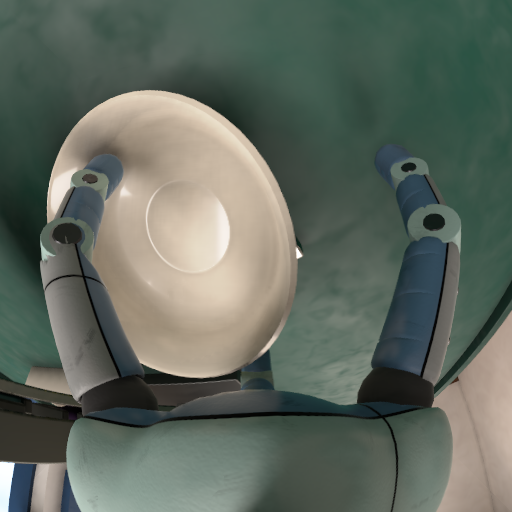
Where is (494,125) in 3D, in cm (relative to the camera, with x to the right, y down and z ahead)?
(16.2, -8.9, 10.8)

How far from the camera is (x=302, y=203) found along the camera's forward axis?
0.499ft

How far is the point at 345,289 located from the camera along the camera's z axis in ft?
0.677

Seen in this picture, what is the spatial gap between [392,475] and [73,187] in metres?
0.118

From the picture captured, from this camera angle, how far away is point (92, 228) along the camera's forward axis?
0.074 metres

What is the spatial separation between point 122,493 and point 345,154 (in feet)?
0.516

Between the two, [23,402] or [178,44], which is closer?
[178,44]

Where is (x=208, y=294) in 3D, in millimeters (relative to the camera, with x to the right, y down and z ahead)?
(-27, 22, 144)

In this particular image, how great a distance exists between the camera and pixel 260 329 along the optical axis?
0.340ft

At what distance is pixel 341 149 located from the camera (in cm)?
12.9

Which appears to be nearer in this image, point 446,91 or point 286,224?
point 286,224

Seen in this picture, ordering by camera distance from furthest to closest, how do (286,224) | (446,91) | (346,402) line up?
(346,402)
(446,91)
(286,224)

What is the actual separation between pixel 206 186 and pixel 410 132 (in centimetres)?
12.0

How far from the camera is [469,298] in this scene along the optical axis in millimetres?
234

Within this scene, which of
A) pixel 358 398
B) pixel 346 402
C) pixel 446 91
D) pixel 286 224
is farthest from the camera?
pixel 346 402

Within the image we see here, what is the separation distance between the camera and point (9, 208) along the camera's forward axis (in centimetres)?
13.7

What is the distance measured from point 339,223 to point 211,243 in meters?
0.083

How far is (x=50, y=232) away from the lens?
60 millimetres

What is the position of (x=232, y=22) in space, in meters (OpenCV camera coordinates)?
(-0.011, -0.106, 0.084)

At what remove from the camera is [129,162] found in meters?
0.121

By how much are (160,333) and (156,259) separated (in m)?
0.044

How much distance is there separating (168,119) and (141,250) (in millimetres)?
83

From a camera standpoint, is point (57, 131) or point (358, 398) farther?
point (57, 131)
